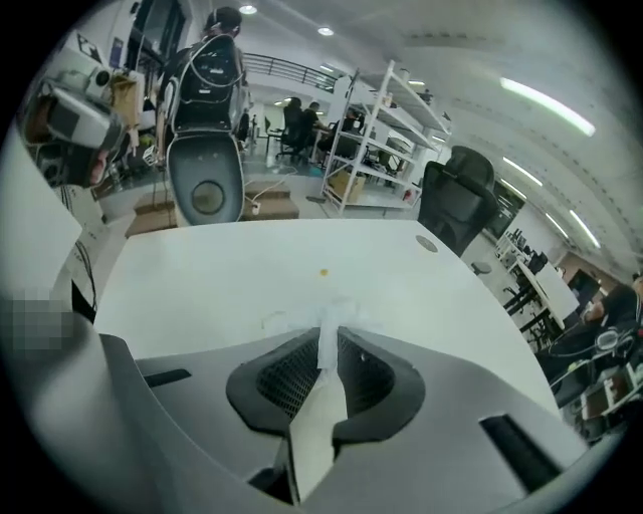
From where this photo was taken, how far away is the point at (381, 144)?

1.54 m.

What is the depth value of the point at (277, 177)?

1.90 m.

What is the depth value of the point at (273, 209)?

1.54 m.

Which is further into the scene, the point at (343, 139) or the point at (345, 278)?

The point at (343, 139).

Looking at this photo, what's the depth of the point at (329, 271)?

0.17 m.

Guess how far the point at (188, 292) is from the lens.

0.10 m.

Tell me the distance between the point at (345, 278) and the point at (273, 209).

1.59 m.

